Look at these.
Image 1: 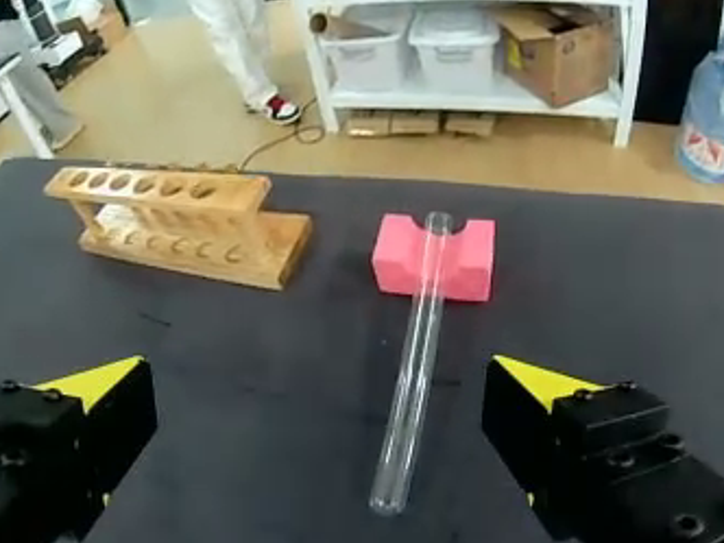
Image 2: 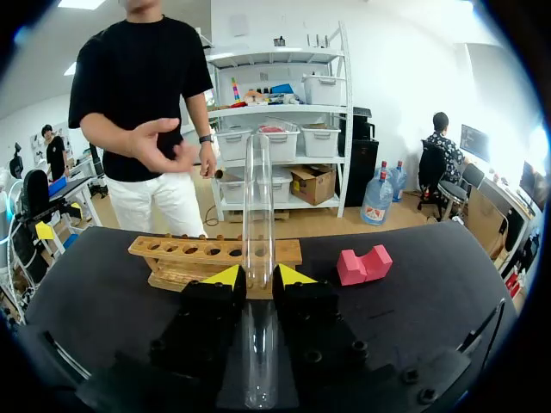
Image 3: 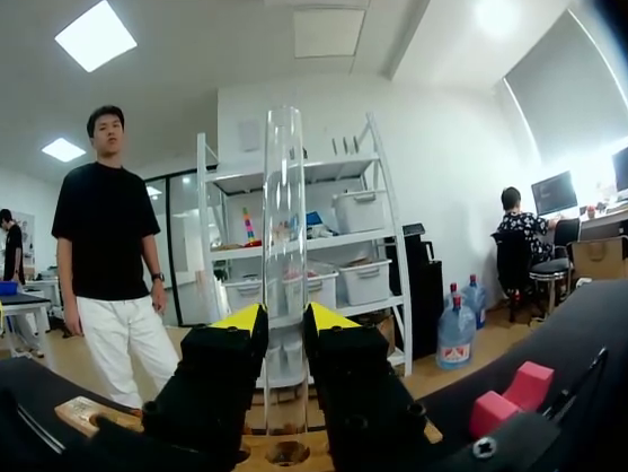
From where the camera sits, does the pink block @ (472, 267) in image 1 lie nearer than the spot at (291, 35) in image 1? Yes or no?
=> yes
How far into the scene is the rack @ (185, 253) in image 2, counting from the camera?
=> 0.21 m.
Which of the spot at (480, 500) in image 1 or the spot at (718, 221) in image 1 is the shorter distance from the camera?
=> It looks like the spot at (480, 500) in image 1 is nearer.
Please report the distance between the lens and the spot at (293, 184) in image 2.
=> The spot at (293, 184) in image 2 sits about 1.64 m away.
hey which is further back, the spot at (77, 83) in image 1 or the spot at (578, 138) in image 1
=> The farther one is the spot at (77, 83) in image 1.
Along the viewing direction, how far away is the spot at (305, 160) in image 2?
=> 1.36 m or so.
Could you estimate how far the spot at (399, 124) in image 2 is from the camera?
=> The depth is 1.51 m.
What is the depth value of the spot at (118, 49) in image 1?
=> It's about 3.18 m away.
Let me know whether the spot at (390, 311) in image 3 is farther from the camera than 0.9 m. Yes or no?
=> yes
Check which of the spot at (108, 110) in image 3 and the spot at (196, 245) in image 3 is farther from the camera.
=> That would be the spot at (196, 245) in image 3.
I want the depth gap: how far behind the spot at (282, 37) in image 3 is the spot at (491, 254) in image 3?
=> Estimated 0.47 m.
